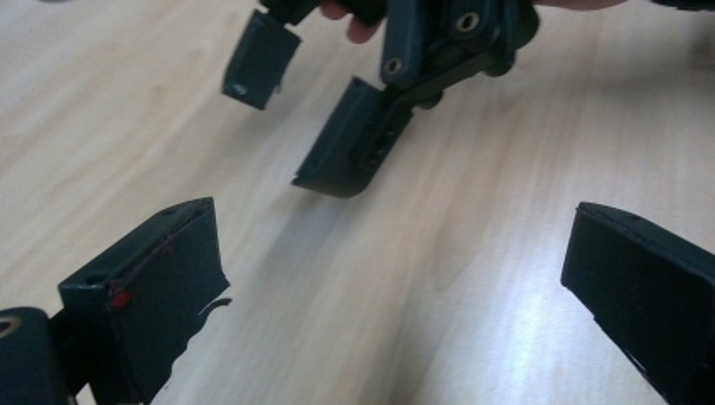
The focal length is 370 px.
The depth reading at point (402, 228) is 0.197m.
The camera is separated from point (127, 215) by 0.205m.
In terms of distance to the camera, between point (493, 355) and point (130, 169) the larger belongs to point (130, 169).
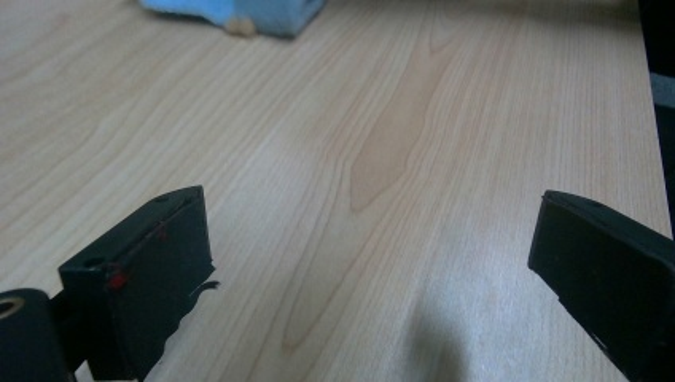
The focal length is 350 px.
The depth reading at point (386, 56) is 0.210m.
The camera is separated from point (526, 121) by 0.182m.
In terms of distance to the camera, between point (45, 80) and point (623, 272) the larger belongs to point (45, 80).
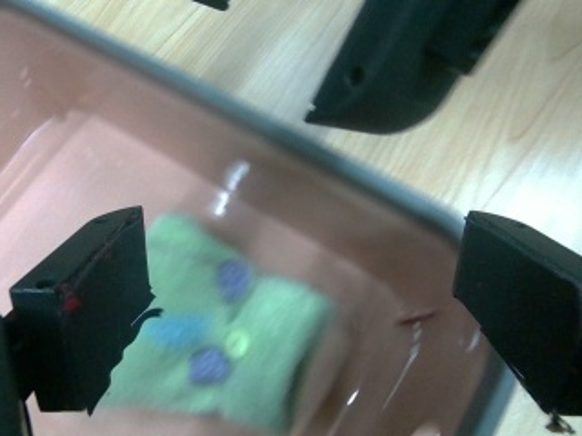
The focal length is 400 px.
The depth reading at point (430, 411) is 0.130m.
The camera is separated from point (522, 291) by 0.078m.
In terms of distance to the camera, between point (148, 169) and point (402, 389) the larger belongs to point (148, 169).
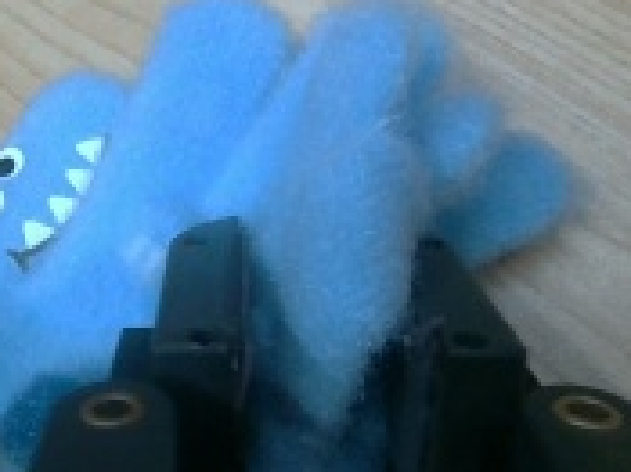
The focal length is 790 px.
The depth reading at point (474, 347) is 0.072m.
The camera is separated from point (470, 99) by 0.098m.
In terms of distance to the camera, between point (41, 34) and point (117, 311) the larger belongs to point (41, 34).
